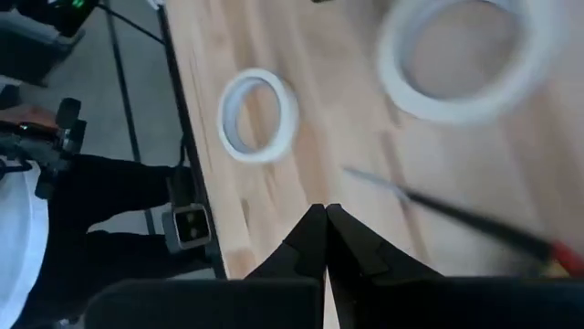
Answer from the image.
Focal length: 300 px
the spot at pixel [430, 53] camera distance = 23.6 centimeters
closest to lens, the spot at pixel [156, 113] or the spot at pixel [468, 222] = the spot at pixel [468, 222]
measured depth of the screwdriver at [456, 215] = 22.7 centimeters
distance camera to the spot at pixel [349, 38] = 27.1 centimeters
est. distance the screwdriver at [456, 215] to the spot at pixel [93, 26] = 266.6 centimeters
the spot at pixel [93, 26] camera distance = 210.1 centimeters
distance camera to the spot at pixel [134, 80] = 183.3 centimeters
